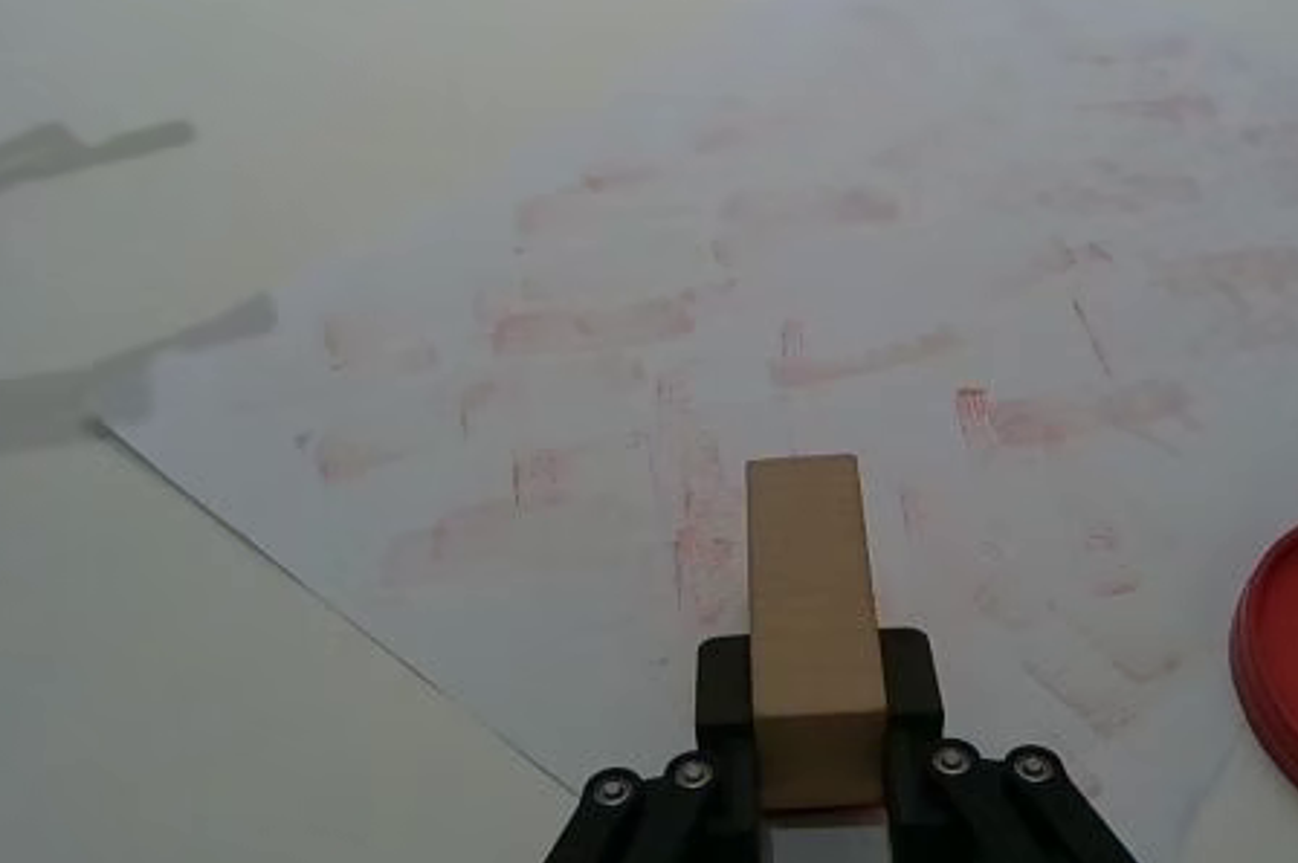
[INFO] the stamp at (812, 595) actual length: 2.1 inches
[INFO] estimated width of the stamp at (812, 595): 0.7 inches
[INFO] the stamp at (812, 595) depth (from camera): 6.6 inches
